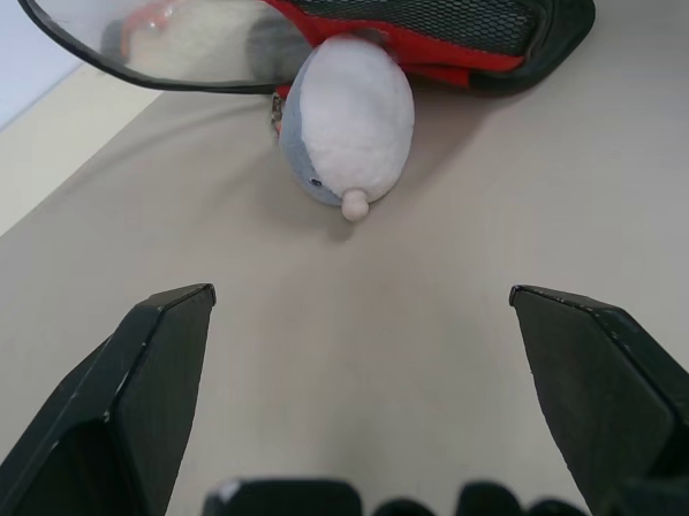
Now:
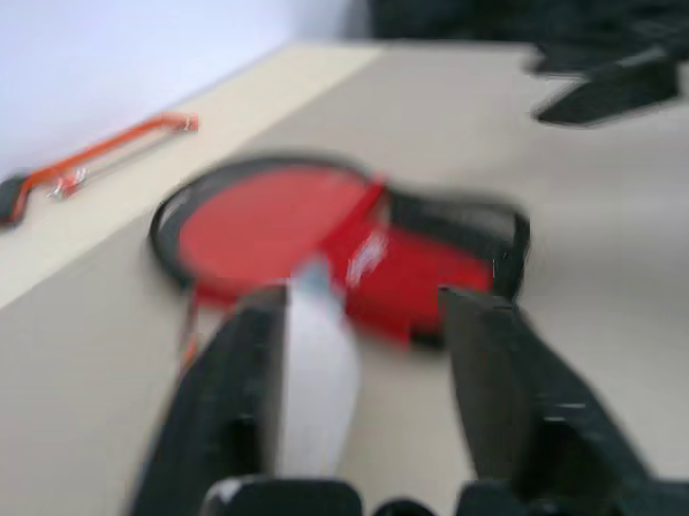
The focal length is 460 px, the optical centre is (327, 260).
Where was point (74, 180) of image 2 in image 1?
[164, 17]
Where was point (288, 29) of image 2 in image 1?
out of view
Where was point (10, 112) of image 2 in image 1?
out of view
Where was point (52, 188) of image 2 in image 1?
[147, 26]
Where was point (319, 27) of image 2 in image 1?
out of view
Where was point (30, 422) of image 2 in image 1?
[163, 197]
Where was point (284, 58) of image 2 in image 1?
out of view
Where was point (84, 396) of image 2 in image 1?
[199, 176]
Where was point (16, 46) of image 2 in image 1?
out of view
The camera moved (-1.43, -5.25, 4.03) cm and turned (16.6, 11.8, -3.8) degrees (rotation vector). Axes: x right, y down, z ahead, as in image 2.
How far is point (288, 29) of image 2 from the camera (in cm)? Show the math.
Same point in image 1: out of view, so can't triangulate
Depth ≈ 70.7 cm
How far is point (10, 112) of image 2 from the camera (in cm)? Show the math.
Same point in image 1: out of view, so can't triangulate
Depth ≈ 43.9 cm
